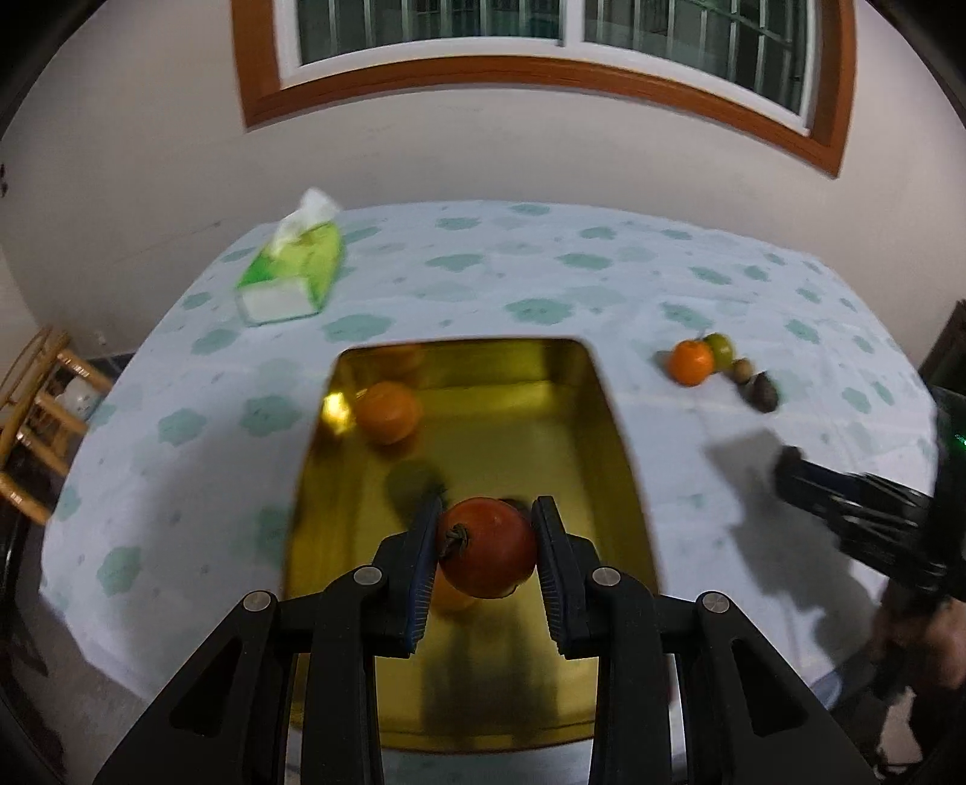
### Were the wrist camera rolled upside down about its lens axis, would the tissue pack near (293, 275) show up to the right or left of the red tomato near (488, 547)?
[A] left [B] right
B

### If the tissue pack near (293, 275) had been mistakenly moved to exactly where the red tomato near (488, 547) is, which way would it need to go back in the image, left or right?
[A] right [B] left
B

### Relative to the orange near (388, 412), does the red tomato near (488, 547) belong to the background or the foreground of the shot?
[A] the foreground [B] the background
A

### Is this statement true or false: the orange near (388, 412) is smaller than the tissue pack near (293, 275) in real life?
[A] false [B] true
B

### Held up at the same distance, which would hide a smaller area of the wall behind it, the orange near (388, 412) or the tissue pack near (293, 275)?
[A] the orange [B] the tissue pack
A

